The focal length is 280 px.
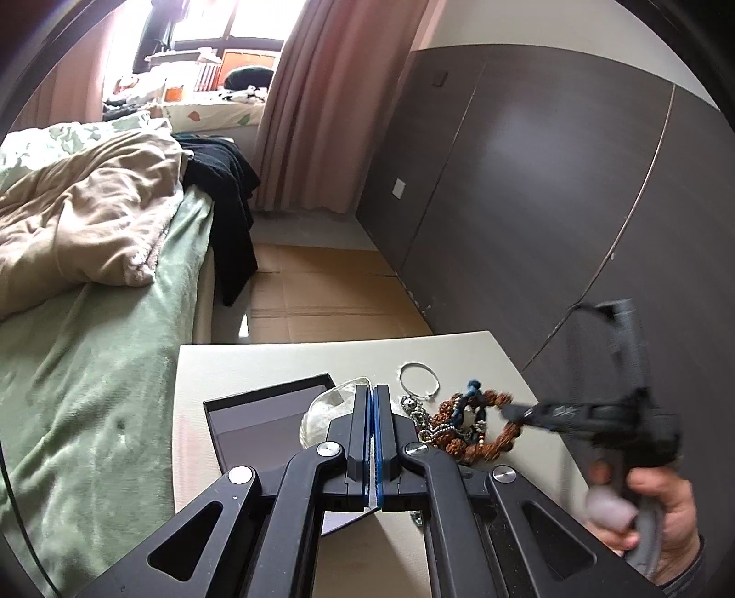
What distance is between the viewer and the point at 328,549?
16.4 centimetres

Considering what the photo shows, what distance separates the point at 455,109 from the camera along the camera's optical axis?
0.883 metres

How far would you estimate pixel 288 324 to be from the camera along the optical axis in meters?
0.941

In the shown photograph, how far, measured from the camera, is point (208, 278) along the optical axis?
0.660 m

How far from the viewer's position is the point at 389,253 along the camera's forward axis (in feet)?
4.658

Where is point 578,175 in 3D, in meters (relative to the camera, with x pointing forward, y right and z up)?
(0.514, 0.542, 0.374)

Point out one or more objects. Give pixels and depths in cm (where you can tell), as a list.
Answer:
- green cover (92, 390)
- white table (275, 363): 28.5 cm
- bracelet (463, 444)
- open black box (257, 419): 21.4 cm
- silver chain (409, 406)
- silver bangle (418, 379)

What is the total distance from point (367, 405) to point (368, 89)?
1.614m

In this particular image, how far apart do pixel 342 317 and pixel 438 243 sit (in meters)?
0.474

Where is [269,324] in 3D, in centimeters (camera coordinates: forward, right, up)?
(91.7, -33.8, -1.6)

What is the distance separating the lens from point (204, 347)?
0.267 m

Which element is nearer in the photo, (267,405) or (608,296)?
(267,405)

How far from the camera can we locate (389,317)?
1.118 m

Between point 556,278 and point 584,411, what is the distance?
0.616 meters

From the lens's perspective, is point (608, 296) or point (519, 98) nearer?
point (608, 296)

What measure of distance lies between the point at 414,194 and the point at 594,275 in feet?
2.899

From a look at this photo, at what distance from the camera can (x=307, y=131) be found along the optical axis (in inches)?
48.32

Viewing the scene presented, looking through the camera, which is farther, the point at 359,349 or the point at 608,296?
the point at 608,296
